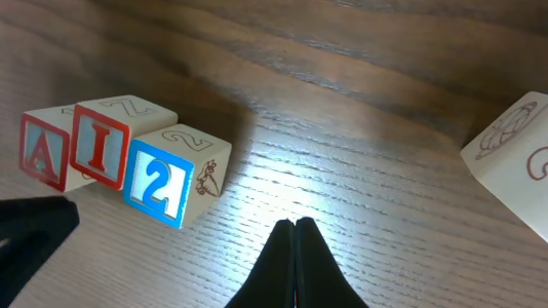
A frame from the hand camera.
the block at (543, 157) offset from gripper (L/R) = Right by 6.7 centimeters.
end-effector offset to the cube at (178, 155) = Left by 4.2 centimeters, up by 0.8 centimeters and forward by 3.5 centimeters.
